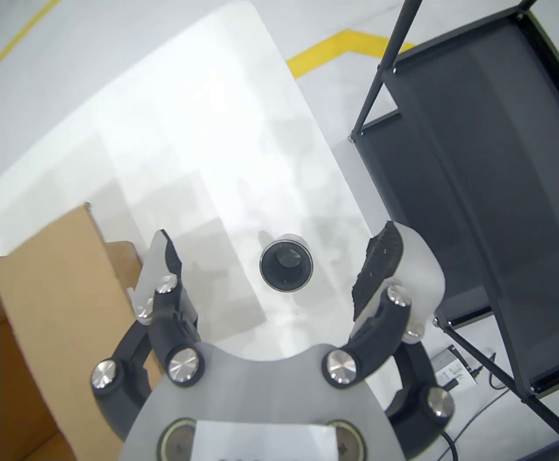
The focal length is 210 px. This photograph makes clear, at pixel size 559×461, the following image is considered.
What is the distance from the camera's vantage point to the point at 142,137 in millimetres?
294

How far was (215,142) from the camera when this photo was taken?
27.7 cm

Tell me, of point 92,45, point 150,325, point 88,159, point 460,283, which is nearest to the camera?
point 150,325

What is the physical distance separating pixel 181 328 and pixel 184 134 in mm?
282

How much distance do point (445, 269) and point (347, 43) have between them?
1012 millimetres

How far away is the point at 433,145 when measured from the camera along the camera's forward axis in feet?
1.334

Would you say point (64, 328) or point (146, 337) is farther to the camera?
point (64, 328)

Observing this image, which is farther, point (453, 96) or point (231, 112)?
point (453, 96)

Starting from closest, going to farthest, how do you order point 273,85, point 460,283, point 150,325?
point 150,325
point 273,85
point 460,283

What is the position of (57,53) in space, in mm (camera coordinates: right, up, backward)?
(-1399, 1105, -1177)

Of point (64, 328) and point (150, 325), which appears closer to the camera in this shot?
point (150, 325)

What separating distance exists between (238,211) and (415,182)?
76.8 centimetres

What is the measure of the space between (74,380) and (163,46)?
1.398 ft

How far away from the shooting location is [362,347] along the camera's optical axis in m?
0.060

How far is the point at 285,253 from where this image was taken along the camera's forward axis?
19.7 centimetres

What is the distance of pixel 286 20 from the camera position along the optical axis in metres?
0.920

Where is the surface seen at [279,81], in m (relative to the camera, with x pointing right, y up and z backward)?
(0.008, 0.181, -0.261)

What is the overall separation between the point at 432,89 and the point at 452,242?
54.8 centimetres

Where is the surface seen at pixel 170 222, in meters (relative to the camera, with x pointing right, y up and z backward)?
(-0.145, 0.000, -0.292)

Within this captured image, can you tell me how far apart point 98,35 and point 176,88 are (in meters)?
1.544

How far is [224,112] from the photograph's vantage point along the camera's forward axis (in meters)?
0.274

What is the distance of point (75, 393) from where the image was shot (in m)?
0.177

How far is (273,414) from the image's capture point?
48 millimetres
